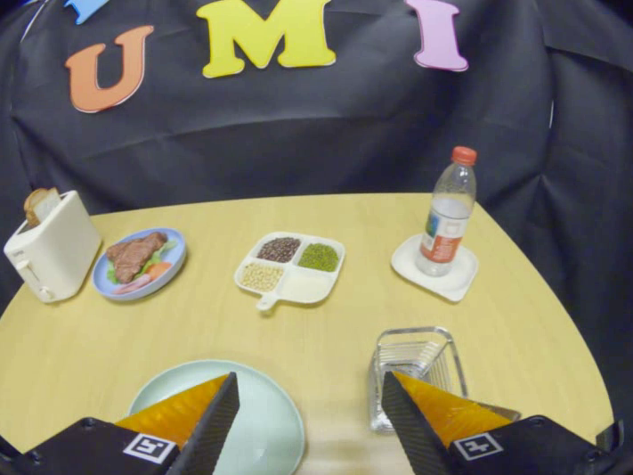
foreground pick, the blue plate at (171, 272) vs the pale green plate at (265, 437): the pale green plate
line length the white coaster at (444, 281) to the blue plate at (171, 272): 44.4 centimetres
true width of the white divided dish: 17.5 centimetres
